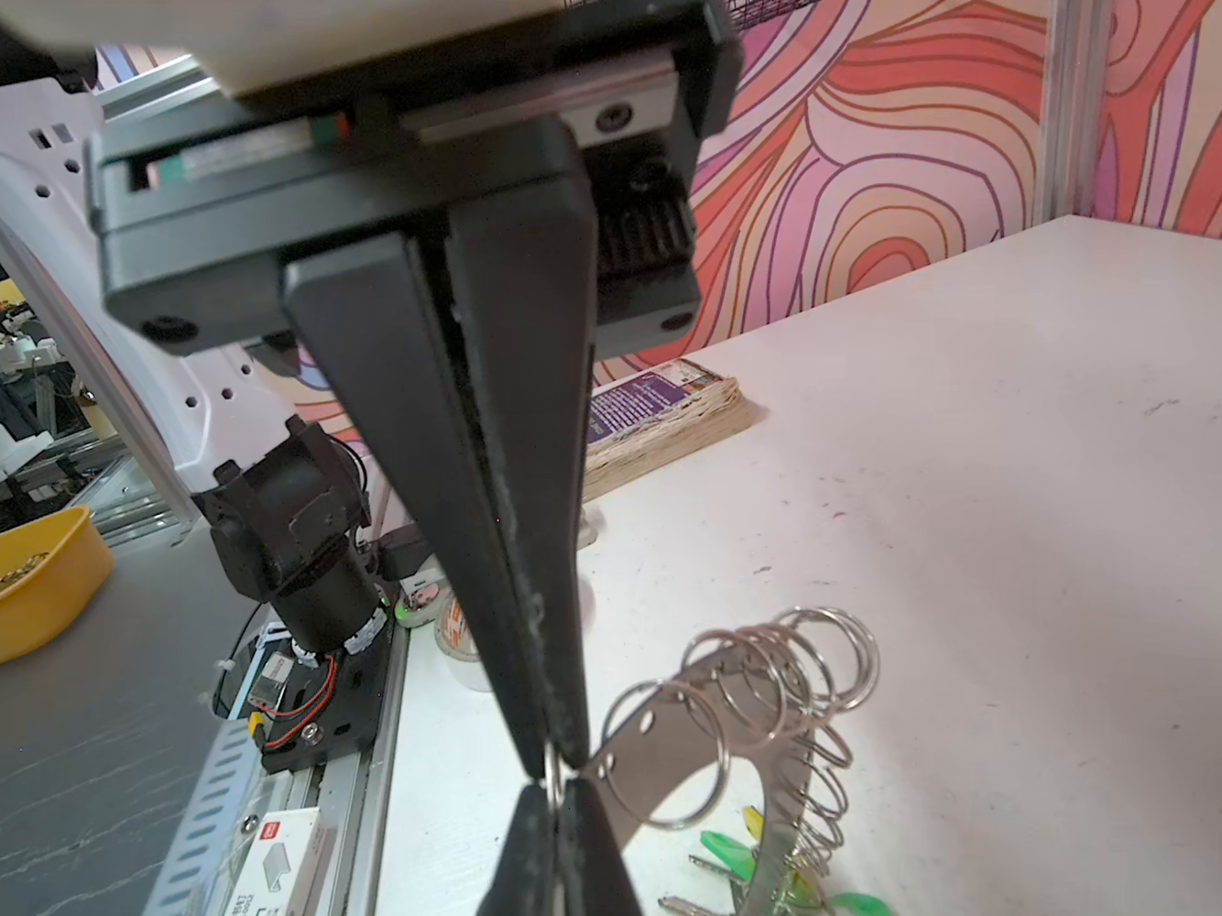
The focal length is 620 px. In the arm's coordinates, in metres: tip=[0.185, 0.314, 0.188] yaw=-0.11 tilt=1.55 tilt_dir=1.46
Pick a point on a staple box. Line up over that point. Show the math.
Staple box: pixel (277, 877)
Where the gripper would land: below the image
Error right in the image ≈ -0.179 m
Error up in the image ≈ 0.110 m
Image right, in the arm's axes = (cos(yaw), sin(yaw)) = (cos(-0.11), sin(-0.11)) = (0.994, -0.110)
Image up, in the arm's axes = (-sin(yaw), cos(yaw)) = (0.110, 0.994)
Move = error right × image right + error up × image up = -0.179 × (0.994, -0.110) + 0.110 × (0.110, 0.994) = (-0.166, 0.129) m
Goal = tip + move = (0.185, 0.314) + (-0.166, 0.129) = (0.019, 0.443) m
Length of the move = √((-0.166)² + 0.129²) = 0.210 m
Lined up to begin with (within 0.02 m)? 0.210 ≥ 0.02, so no
